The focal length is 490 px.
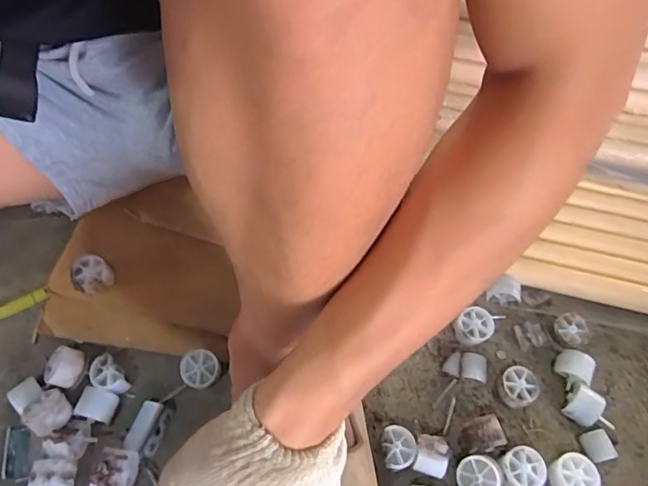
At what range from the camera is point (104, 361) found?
1.499 feet

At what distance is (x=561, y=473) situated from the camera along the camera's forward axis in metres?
0.41

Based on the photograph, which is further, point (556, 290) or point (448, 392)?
point (556, 290)

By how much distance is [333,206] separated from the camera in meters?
0.20

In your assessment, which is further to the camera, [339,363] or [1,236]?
[1,236]

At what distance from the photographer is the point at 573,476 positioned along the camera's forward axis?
0.41m

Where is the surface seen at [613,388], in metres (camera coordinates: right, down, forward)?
(0.282, 0.142, 0.481)

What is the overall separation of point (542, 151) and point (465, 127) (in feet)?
0.13

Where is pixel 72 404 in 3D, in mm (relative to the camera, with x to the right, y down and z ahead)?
(-226, 145, 443)

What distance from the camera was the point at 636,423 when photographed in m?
0.46

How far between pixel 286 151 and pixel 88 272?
38.0 cm

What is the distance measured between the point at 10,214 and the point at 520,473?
1.976ft

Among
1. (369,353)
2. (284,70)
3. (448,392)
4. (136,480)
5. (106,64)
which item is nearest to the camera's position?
(284,70)

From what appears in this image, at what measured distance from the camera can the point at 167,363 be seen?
0.48 m

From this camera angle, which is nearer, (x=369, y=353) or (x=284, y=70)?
(x=284, y=70)

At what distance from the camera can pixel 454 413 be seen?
0.47 m

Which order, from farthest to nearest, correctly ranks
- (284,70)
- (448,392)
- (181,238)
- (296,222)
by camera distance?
(181,238) > (448,392) > (296,222) > (284,70)

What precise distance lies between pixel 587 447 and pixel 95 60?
52.3 cm

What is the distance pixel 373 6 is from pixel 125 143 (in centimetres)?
35.2

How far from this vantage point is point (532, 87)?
21.8 cm

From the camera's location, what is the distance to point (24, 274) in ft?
1.71

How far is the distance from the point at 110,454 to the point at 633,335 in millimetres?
515

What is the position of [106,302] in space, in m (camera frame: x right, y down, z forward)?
(-0.221, 0.060, 0.500)
